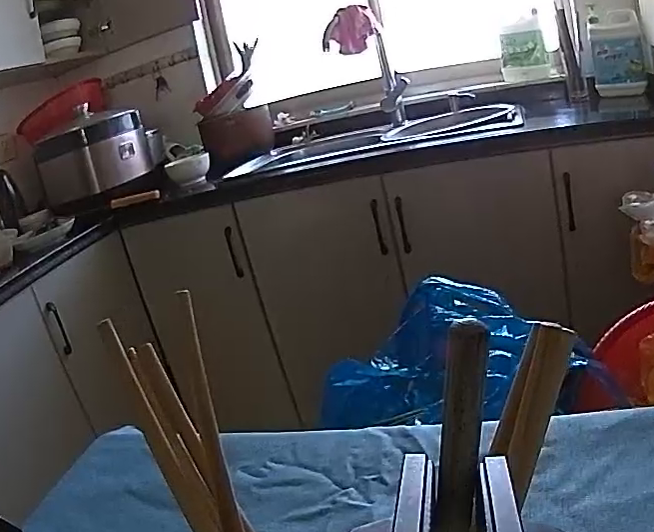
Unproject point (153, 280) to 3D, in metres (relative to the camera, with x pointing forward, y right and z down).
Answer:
(1.621, -0.473, 0.033)

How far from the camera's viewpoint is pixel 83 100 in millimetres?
1809

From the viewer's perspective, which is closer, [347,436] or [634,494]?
[634,494]

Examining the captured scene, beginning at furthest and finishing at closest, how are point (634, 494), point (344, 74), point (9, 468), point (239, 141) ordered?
point (344, 74), point (239, 141), point (9, 468), point (634, 494)

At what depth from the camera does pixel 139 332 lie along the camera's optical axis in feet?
5.37

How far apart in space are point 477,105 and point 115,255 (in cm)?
108.0

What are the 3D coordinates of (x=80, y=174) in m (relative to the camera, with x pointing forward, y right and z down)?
(1.535, -0.663, -0.247)

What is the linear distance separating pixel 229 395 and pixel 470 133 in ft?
3.17

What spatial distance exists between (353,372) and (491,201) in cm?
66.0

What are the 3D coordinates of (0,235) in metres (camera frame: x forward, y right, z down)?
(1.434, -0.855, -0.092)

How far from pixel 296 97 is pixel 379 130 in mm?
461

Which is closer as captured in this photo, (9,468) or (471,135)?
(9,468)

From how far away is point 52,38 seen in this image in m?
1.81

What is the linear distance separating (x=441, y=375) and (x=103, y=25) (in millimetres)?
1811

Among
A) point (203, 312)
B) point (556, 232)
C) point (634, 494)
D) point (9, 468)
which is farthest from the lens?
point (203, 312)

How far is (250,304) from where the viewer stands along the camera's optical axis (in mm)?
1564

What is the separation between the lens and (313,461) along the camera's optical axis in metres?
0.47

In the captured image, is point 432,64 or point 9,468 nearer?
point 9,468

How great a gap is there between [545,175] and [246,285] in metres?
0.77

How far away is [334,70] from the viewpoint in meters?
1.93

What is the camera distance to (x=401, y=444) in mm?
461

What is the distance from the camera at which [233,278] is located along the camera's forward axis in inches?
60.90

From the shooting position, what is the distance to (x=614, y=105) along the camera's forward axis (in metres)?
1.37
